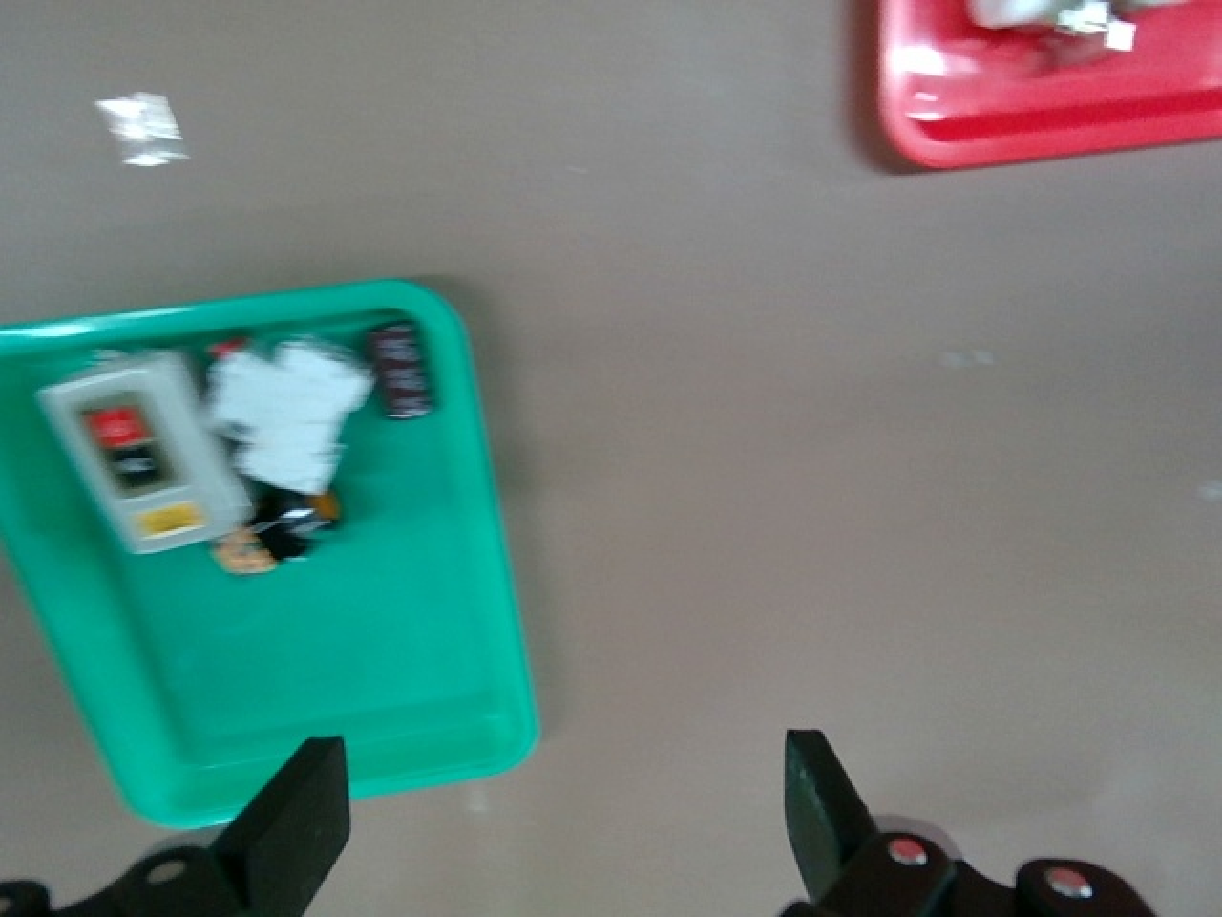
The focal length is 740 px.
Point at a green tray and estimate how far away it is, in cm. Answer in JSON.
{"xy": [379, 640], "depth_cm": 48.5}
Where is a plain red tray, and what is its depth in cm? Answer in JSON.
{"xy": [965, 100], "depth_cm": 40.9}
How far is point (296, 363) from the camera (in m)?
0.38
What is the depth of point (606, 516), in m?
0.47
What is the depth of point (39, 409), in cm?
40.1
